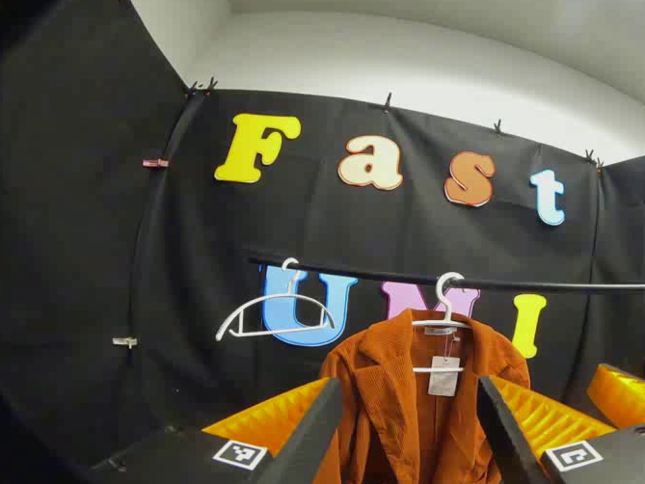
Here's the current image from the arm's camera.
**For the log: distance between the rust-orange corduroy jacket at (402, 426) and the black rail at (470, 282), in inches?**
11.6 in

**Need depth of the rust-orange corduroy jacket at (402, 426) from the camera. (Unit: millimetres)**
399 mm

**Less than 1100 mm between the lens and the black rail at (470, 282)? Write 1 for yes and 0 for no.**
1

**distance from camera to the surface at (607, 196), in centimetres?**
84.0 cm

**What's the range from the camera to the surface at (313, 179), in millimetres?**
1095 mm

